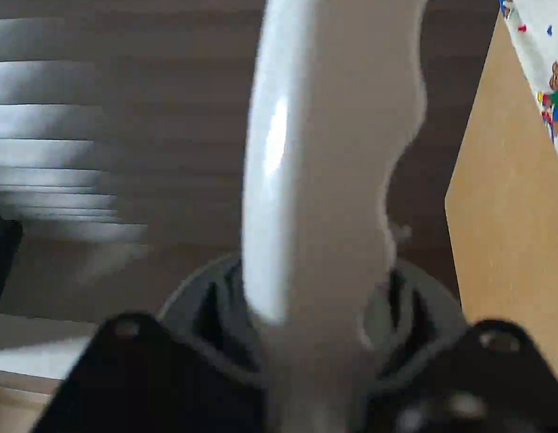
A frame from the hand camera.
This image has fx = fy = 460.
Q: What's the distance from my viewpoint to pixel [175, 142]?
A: It's 1738 millimeters away.
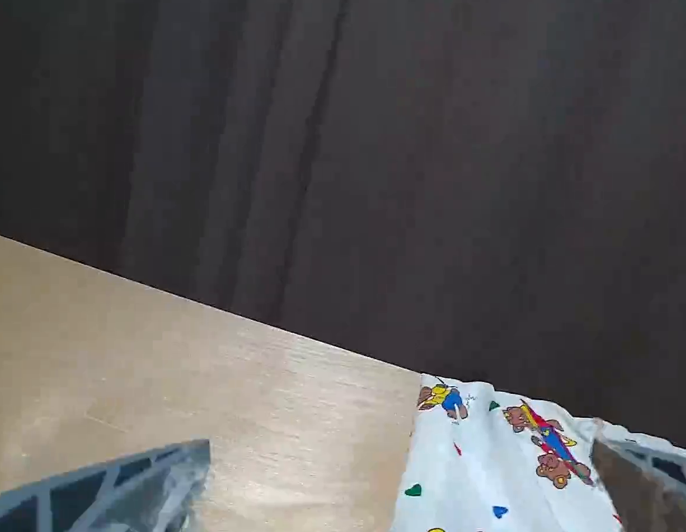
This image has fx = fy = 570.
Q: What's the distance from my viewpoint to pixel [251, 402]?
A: It's 329 millimeters away.
